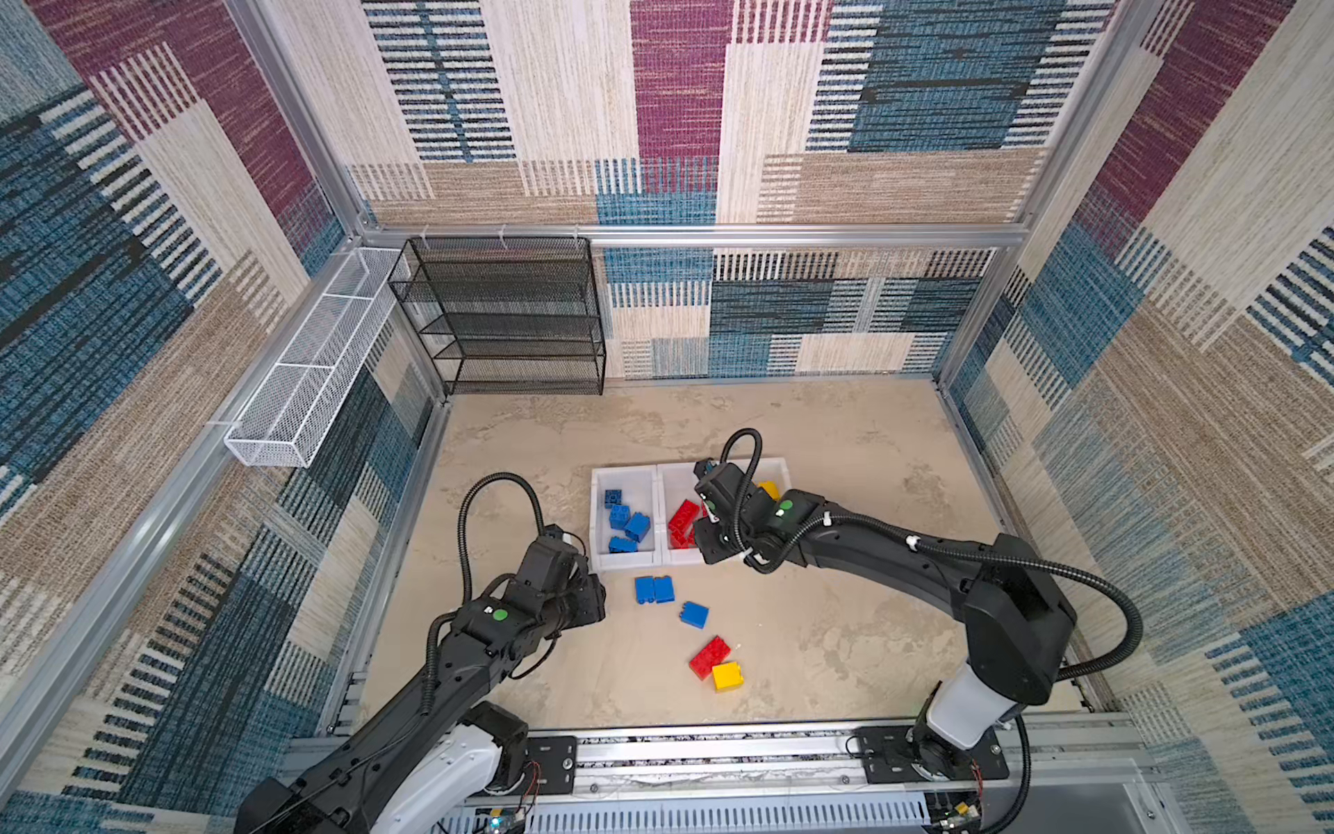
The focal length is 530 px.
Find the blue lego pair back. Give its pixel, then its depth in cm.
(655, 591), 89.7 cm
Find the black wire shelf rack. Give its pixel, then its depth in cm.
(496, 315), 111.4 cm
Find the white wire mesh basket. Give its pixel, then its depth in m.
(297, 402), 0.738 m
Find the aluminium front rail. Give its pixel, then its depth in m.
(1094, 764), 0.755 m
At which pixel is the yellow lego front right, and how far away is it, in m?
(728, 675), 0.806 m
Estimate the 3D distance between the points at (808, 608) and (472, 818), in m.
0.58
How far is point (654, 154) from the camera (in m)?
0.86
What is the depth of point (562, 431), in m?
1.14
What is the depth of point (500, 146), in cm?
84.8
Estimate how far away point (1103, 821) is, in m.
0.71
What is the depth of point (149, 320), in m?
0.57
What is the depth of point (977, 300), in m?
1.07
